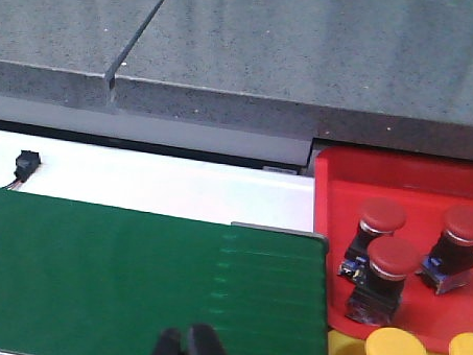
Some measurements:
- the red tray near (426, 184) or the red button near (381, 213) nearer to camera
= red button
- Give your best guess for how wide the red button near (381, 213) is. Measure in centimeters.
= 3.6
